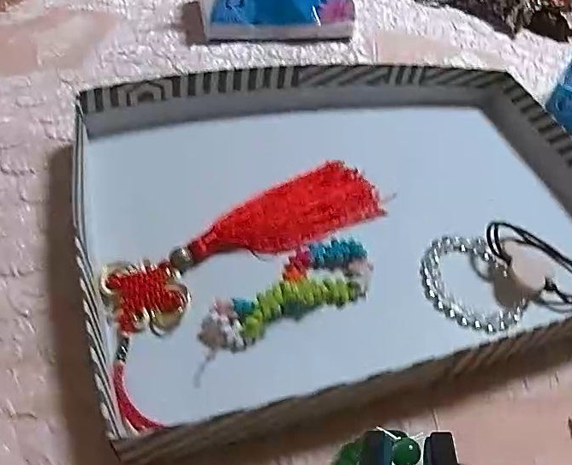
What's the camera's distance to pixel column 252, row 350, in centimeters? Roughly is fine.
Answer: Approximately 24 cm.
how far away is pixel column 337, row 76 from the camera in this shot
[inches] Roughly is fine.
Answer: It's about 14 in away.
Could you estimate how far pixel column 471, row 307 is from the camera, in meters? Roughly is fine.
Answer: Roughly 0.27 m from the viewpoint.
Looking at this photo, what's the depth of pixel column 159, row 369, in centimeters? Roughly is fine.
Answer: 23 cm.
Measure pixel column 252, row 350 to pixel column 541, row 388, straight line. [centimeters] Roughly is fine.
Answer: Roughly 15 cm in a straight line.
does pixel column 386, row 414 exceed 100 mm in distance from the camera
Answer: yes
